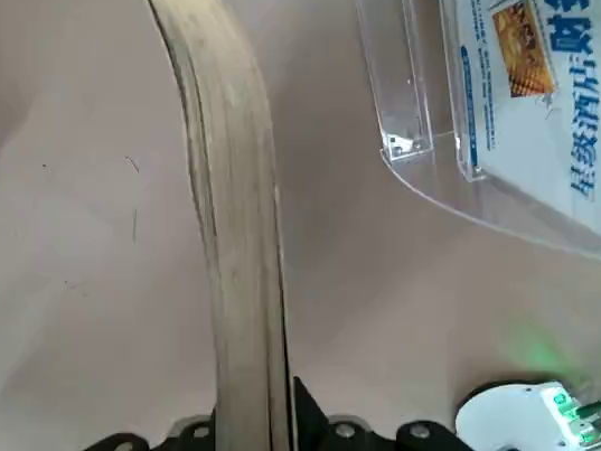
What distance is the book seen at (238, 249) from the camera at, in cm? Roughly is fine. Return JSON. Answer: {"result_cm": 10}
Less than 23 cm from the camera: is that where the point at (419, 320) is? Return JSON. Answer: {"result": false}
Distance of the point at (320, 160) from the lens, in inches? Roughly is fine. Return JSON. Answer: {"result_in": 18}
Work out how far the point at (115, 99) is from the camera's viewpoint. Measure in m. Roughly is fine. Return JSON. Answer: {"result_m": 0.43}
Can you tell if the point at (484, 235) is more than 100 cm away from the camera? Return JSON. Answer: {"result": false}
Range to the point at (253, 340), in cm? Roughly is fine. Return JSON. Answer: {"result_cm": 11}
